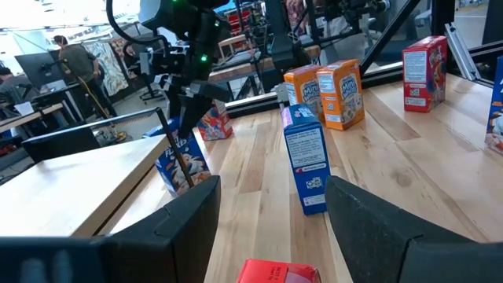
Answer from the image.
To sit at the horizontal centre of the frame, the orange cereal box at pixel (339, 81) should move left.
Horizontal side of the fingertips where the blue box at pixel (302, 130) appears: right
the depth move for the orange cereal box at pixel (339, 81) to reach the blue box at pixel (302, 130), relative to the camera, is closer
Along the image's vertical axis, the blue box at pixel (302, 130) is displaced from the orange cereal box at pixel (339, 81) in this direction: down.
